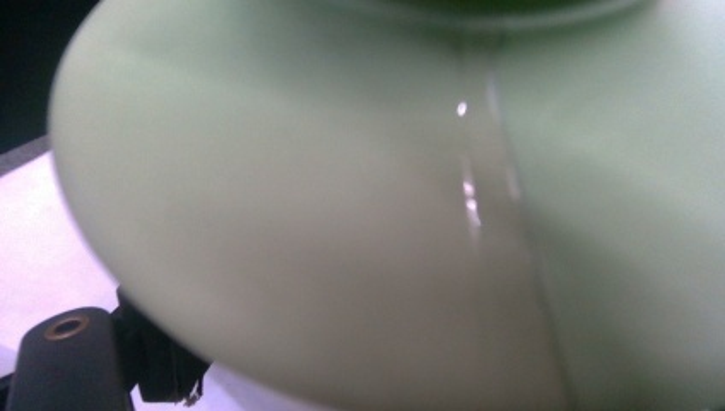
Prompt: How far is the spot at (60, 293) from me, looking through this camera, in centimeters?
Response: The camera is 29 cm from the spot at (60, 293).

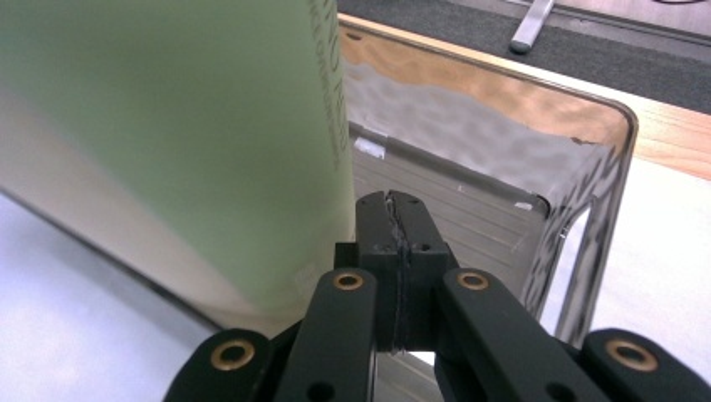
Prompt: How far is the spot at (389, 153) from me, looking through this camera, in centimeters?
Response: The camera is 23 cm from the spot at (389, 153).

